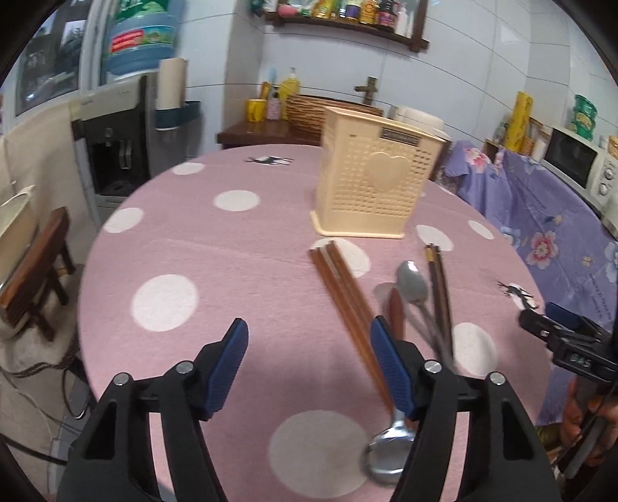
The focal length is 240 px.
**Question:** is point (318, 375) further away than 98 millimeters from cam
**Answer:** yes

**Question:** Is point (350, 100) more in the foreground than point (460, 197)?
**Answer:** no

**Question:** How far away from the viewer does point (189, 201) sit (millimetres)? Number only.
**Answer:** 329

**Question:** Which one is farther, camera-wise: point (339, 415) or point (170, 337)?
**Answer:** point (170, 337)

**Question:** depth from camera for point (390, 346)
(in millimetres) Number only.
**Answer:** 88

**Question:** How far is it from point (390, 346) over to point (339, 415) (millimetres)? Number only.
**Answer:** 96

